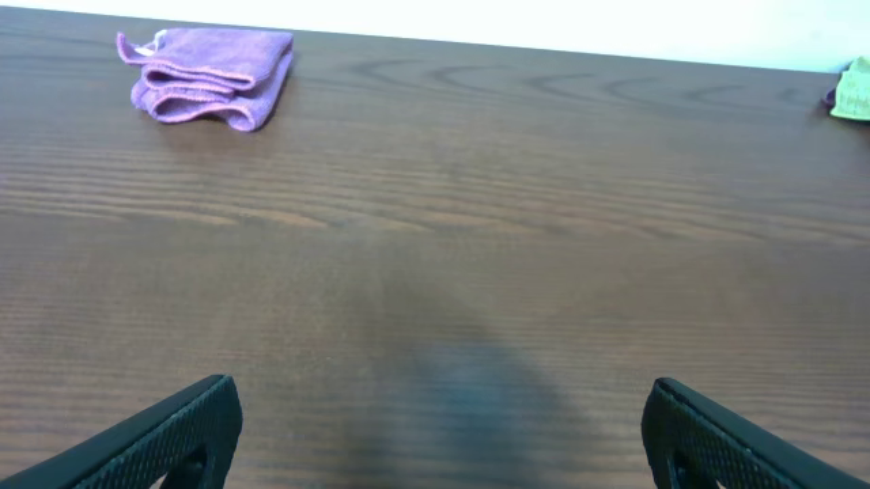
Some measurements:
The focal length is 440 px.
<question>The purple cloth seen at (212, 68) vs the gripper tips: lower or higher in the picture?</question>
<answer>higher</answer>
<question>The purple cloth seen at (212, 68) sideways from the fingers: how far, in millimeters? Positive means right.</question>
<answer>-189</answer>
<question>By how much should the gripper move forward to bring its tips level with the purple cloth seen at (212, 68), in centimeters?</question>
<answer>32.3</answer>
